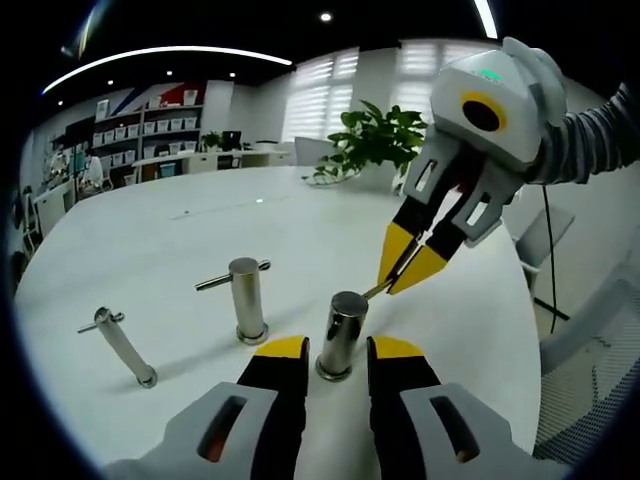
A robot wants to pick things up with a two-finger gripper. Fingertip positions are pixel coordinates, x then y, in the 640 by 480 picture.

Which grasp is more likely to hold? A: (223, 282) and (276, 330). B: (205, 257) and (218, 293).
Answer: A

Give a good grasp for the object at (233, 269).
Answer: [[215, 300], [272, 308]]

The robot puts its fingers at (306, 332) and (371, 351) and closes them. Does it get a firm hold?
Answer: Yes

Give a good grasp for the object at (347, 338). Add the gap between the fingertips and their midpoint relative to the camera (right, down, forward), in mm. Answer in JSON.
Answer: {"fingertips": [[306, 330], [374, 347]], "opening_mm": 42, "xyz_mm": [3, 56, 117]}

